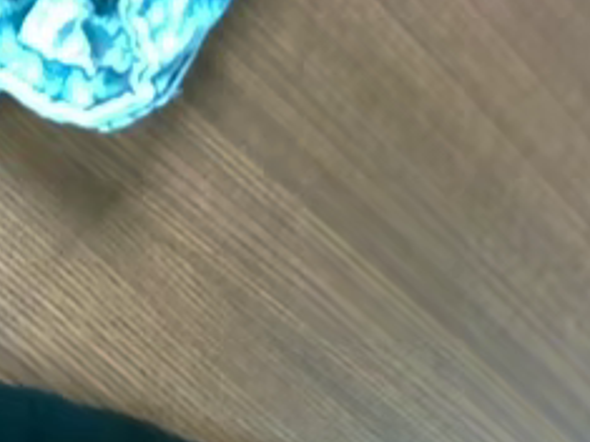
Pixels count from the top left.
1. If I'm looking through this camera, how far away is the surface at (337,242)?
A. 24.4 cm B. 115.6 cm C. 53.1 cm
A
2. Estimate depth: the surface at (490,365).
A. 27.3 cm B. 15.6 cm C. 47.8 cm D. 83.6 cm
A
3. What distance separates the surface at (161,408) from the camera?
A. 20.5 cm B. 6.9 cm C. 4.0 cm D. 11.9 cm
A
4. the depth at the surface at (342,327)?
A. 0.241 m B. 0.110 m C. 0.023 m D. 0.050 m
A
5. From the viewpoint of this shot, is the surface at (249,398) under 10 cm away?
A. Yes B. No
B
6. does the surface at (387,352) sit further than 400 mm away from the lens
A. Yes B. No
B
